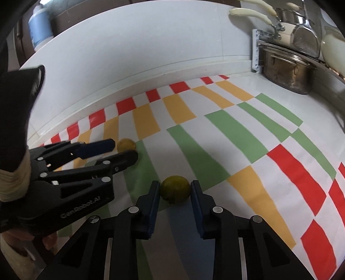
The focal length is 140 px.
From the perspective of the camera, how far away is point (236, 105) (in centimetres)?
22.9

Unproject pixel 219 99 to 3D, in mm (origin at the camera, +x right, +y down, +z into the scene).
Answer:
(94, -83, 253)

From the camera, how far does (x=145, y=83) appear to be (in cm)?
29.6

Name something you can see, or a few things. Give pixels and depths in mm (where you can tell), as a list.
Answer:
- greenish-yellow fruit (175, 190): 109 mm
- cream knitted cuff (11, 181)

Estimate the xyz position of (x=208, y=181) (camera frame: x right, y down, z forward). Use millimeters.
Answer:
(38, 44, 135)

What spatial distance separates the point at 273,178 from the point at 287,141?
0.08m

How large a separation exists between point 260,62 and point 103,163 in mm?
518

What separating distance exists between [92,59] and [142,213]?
12.25 inches

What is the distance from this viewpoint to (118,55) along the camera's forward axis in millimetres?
241

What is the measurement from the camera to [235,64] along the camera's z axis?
34.6 cm

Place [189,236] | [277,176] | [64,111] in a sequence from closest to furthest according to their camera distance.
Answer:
[189,236]
[277,176]
[64,111]

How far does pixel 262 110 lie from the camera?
0.21m

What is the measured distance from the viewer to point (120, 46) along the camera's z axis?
230mm

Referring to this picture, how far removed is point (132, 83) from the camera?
288mm

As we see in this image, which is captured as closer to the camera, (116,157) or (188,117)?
(116,157)

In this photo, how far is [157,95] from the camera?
0.30 metres

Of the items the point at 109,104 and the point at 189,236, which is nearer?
the point at 189,236

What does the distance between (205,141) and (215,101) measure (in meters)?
0.11
